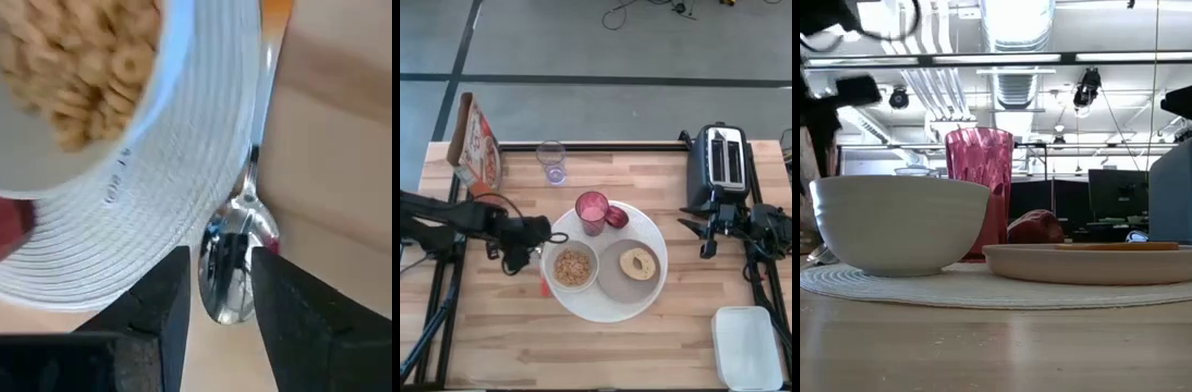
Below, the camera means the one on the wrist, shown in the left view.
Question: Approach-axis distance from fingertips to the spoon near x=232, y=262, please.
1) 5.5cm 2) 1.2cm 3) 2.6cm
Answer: 1)

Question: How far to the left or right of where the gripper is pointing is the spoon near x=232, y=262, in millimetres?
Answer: right by 11mm

